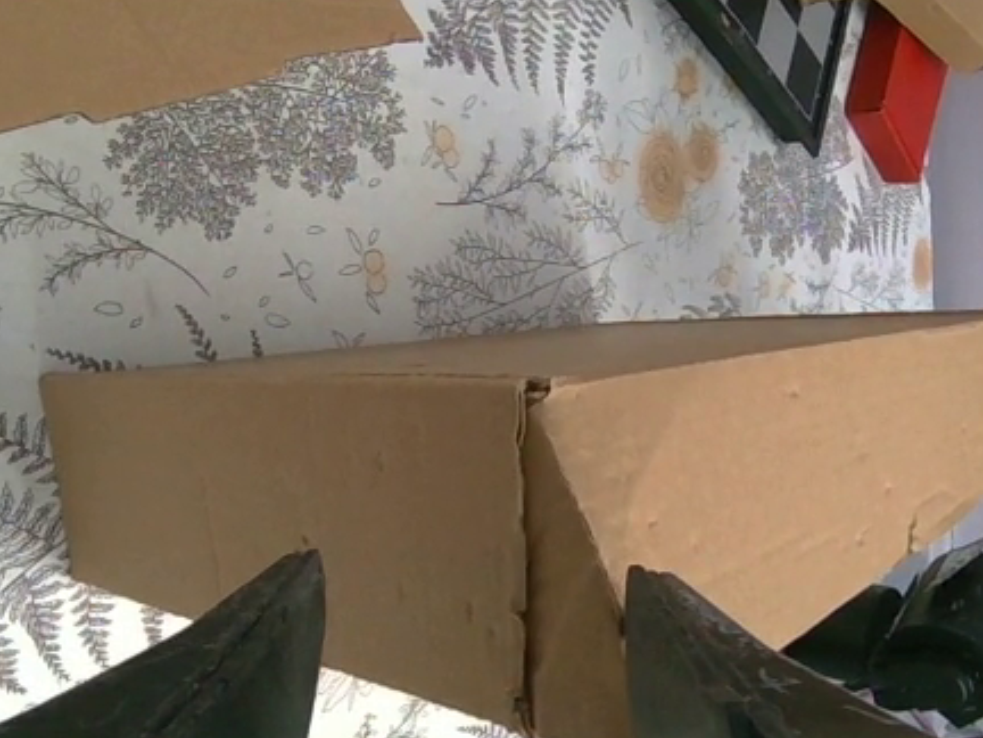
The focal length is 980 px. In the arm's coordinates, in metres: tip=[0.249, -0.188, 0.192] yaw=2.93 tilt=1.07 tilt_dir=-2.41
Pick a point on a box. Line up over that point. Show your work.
Box: pixel (745, 452)
Going straight down, the gripper lands at: (6, 499)
Error right in the image ~ 0.073 m
Error up in the image ~ 0.018 m
Image right, in the arm's axes = (cos(yaw), sin(yaw)) = (cos(2.93), sin(2.93)) = (-0.978, 0.210)
Image up, in the arm's axes = (-sin(yaw), cos(yaw)) = (-0.210, -0.978)
Move = error right * image right + error up * image up = 0.073 * (-0.978, 0.210) + 0.018 * (-0.210, -0.978) = (-0.075, -0.002) m
Target = tip + move = (0.249, -0.188) + (-0.075, -0.002) = (0.174, -0.190) m
Length of the move = sqrt((-0.075)**2 + (-0.002)**2) = 0.075 m
Lined up before the move (within 0.02 m)? 0.075 >= 0.02, so no
